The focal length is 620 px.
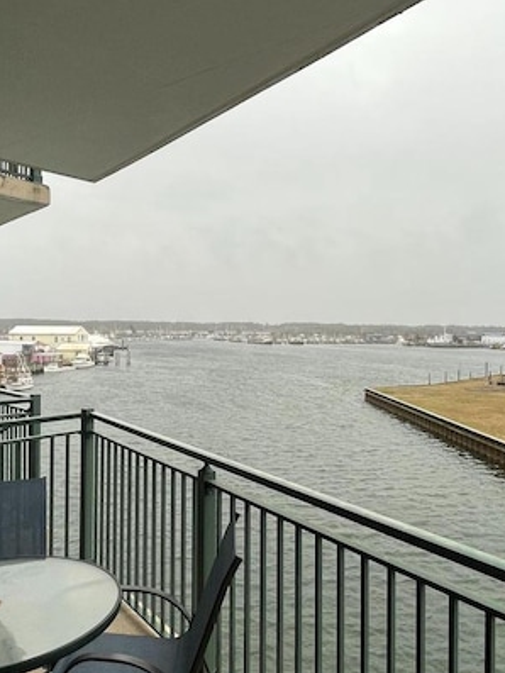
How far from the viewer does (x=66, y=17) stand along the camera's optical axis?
2025 mm

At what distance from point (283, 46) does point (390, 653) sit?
6.87 feet

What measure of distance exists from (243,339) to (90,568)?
21190 millimetres

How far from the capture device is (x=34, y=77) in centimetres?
247

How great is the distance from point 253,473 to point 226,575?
19.1 inches

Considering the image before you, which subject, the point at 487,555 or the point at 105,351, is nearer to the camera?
the point at 487,555

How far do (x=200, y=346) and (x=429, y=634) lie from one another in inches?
1079

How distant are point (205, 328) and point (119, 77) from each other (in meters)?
20.4

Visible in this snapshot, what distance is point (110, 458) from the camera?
3600 mm

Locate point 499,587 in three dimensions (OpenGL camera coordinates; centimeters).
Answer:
(464, -471, -1144)

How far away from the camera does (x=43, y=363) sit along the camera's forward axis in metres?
16.8

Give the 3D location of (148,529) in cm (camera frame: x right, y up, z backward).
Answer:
(-55, -104, -334)

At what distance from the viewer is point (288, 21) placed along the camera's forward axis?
2.06 metres

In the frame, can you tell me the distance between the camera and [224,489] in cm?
264

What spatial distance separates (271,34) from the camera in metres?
2.15

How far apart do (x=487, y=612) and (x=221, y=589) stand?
84cm

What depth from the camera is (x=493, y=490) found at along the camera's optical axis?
18733 millimetres

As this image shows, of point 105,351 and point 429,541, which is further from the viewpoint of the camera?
point 105,351

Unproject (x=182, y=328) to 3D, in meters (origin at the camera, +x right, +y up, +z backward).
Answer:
(-2.47, 0.28, -22.17)

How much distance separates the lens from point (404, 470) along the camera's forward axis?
19.3 m
